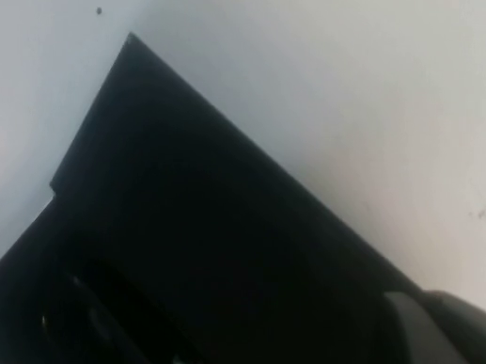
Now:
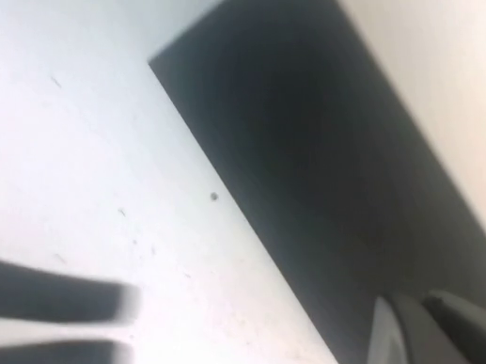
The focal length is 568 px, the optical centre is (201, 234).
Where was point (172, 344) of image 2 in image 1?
out of view
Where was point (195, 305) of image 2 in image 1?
out of view
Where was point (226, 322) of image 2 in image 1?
out of view
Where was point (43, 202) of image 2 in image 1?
out of view
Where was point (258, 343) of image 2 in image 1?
out of view
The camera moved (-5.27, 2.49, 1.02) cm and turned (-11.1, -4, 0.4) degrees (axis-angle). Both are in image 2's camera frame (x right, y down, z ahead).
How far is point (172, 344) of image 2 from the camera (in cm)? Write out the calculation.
Match in image 1: out of view, so can't triangulate
Depth by eye ≈ 28.8 cm
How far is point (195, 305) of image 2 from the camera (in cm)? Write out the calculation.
Match in image 1: out of view, so can't triangulate
Depth by eye ≈ 28.2 cm
